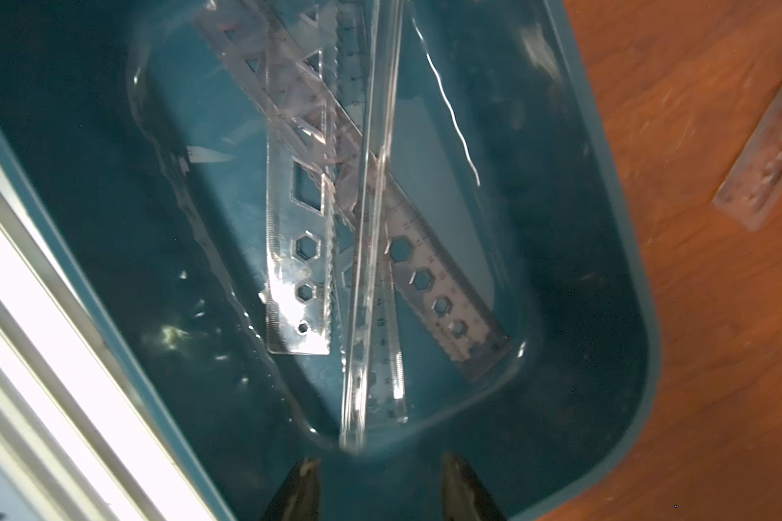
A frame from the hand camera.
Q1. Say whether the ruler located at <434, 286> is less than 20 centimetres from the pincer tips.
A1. Yes.

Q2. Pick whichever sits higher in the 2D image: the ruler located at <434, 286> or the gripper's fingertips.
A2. The ruler located at <434, 286>.

